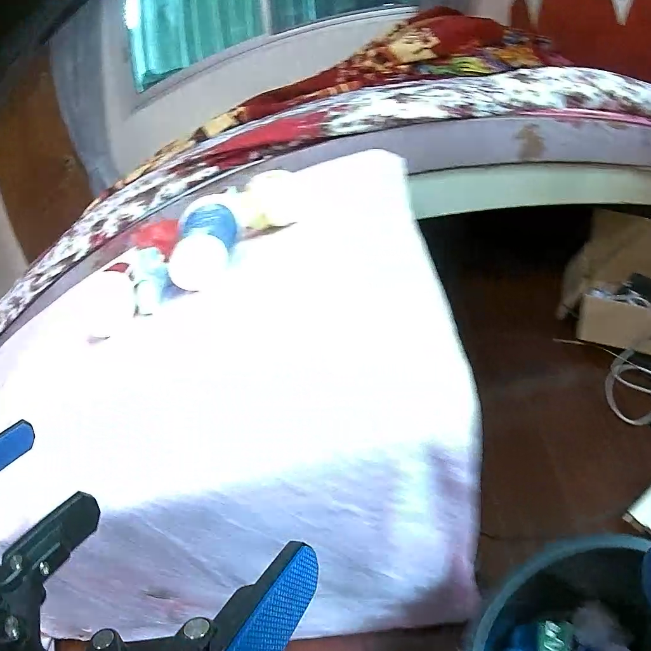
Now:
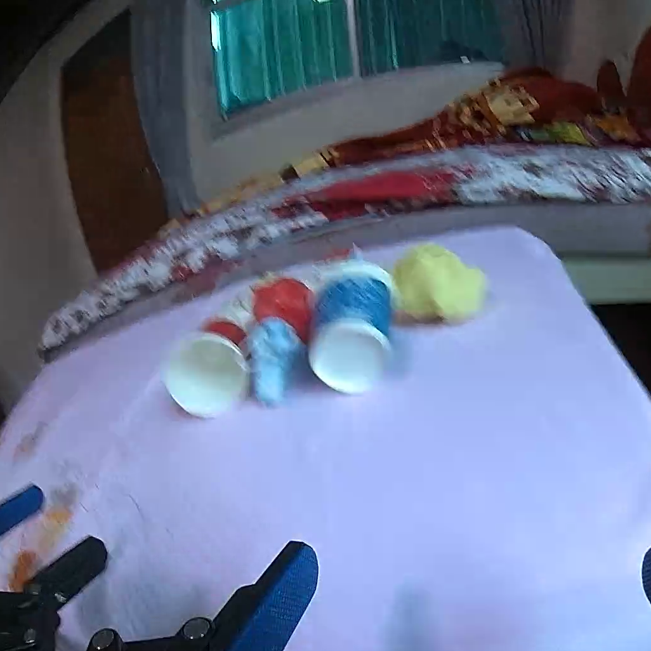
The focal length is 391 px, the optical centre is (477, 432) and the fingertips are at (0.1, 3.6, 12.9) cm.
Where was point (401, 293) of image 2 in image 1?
[247, 213]
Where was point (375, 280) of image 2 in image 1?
[218, 204]
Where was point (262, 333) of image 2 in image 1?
[140, 261]
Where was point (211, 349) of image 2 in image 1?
[110, 285]
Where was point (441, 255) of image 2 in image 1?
[276, 176]
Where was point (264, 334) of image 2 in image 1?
[141, 261]
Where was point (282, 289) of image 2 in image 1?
[160, 227]
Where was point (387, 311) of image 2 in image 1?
[233, 227]
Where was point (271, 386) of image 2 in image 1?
[149, 300]
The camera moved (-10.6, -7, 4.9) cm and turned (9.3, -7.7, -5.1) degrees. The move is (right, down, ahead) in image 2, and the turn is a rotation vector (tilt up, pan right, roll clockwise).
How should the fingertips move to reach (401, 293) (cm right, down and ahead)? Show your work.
In image 1: (247, 213)
Lens distortion: too large to triangulate
Depth ≈ 30.2 cm
Right of the camera ≈ -6.2 cm
Down from the camera ≈ -11.4 cm
Offset = (right, down, depth) − fingertips = (-6.2, -11.4, 30.2) − (0.1, 3.6, 12.9) = (-6.3, -15.0, 17.3) cm
Between the fingers? no
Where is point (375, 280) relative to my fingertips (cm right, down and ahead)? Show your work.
In image 1: (218, 204)
Lens distortion: too large to triangulate
Depth ≈ 27.2 cm
Right of the camera ≈ -7.7 cm
Down from the camera ≈ -11.5 cm
Offset = (right, down, depth) − fingertips = (-7.7, -11.5, 27.2) − (0.1, 3.6, 12.9) = (-7.8, -15.1, 14.3) cm
Between the fingers? no
